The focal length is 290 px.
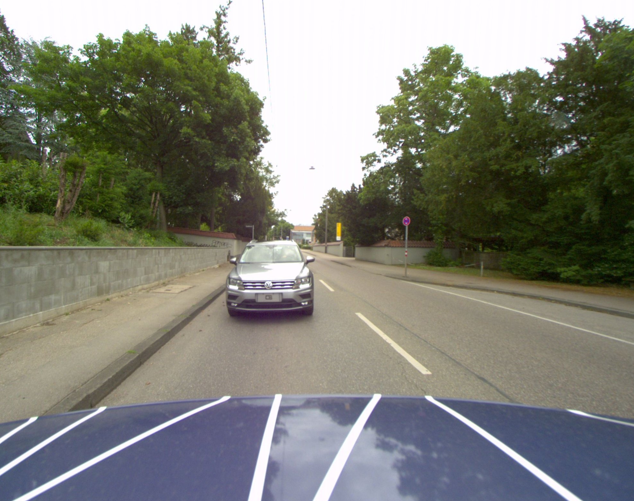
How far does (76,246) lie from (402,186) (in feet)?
73.7

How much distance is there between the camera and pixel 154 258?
28.0 ft

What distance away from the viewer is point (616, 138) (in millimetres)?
11152

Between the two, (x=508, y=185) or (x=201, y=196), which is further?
(x=201, y=196)

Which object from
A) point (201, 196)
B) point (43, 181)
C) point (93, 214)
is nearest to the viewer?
point (43, 181)

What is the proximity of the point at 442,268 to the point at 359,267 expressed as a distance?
6076 millimetres

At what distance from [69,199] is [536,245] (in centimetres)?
1932

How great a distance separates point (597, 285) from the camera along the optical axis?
1283 centimetres

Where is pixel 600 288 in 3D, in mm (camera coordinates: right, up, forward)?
(10805, -1473, 12924)

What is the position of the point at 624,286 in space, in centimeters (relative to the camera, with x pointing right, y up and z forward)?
(1165, -136, 1297)

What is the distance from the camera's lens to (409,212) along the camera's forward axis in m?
27.4

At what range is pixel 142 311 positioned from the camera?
19.7 feet

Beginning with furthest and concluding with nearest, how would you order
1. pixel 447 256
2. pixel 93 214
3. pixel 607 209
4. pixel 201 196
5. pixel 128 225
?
pixel 447 256
pixel 201 196
pixel 607 209
pixel 128 225
pixel 93 214

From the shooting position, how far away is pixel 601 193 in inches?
552

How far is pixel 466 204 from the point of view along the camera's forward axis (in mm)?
16079

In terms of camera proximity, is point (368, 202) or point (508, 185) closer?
point (508, 185)

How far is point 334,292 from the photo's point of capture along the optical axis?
9983 millimetres

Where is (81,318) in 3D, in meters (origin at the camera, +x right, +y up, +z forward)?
(-4.54, -1.32, 5.10)

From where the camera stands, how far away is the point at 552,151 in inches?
587

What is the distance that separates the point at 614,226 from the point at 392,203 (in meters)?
16.9

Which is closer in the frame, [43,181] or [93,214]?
[43,181]

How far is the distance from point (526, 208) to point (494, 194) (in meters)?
1.76

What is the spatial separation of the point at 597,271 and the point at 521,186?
4322 mm
